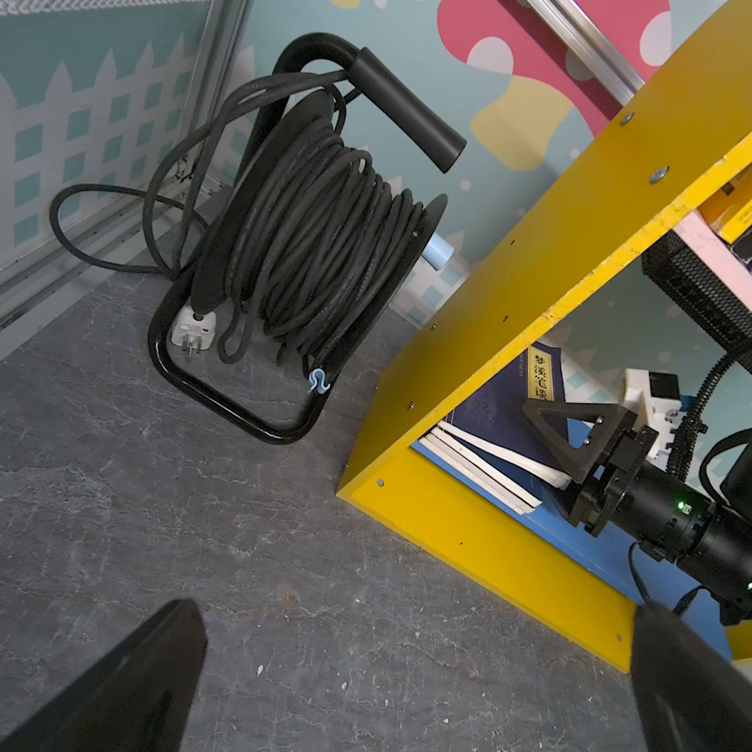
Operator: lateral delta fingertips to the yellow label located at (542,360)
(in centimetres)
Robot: Right by 14.4cm.
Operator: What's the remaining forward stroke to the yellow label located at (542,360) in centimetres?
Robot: Approx. 37.5cm.
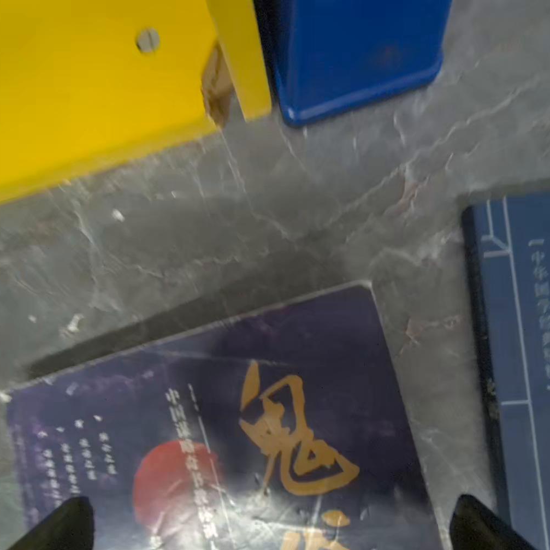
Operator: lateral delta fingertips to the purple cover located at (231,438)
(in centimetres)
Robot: Left by 1.5cm.
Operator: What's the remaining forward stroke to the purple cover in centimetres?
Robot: Approx. 3.5cm.
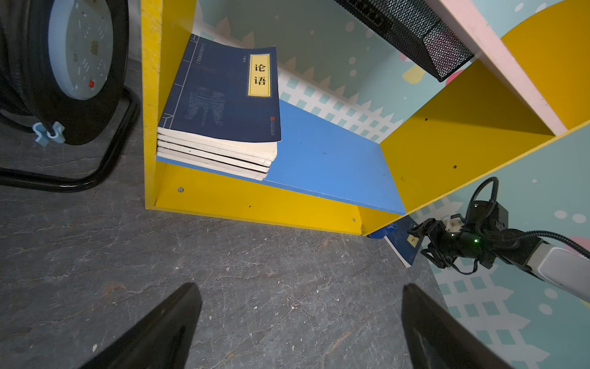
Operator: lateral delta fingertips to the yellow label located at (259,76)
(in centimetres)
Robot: Left by 5.6cm.
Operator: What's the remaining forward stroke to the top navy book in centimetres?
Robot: Approx. 20.8cm.
